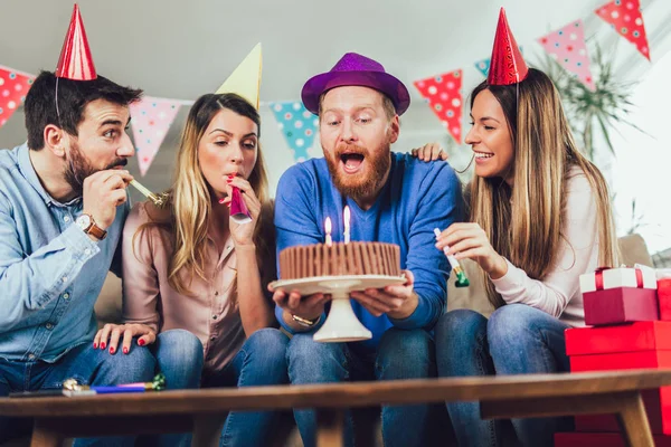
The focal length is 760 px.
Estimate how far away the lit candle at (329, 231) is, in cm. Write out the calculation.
Opposite edges: (328, 216), (329, 246)
Actual size ≈ 5.8 cm
Size in the image = √((329 - 328)² + (246 - 216)²) = 30 px
Depth = focal length · actual size / size in the image = 760 · 5.8 / 30 = 146.9 cm
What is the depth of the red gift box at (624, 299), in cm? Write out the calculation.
Opposite edges: (581, 295), (657, 295)
Actual size ≈ 14.2 cm
Size in the image = 657 - 581 = 76 px
Depth = focal length · actual size / size in the image = 760 · 14.2 / 76 = 142.0 cm
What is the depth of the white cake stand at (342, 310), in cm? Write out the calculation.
Opposite edges: (272, 284), (404, 280)
Actual size ≈ 23.0 cm
Size in the image = √((404 - 272)² + (284 - 280)²) = 132 px
Depth = focal length · actual size / size in the image = 760 · 23.0 / 132 = 132.4 cm
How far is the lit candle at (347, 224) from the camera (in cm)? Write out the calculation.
Opposite edges: (347, 205), (347, 243)
Actual size ≈ 7.4 cm
Size in the image = 243 - 205 = 38 px
Depth = focal length · actual size / size in the image = 760 · 7.4 / 38 = 148.0 cm
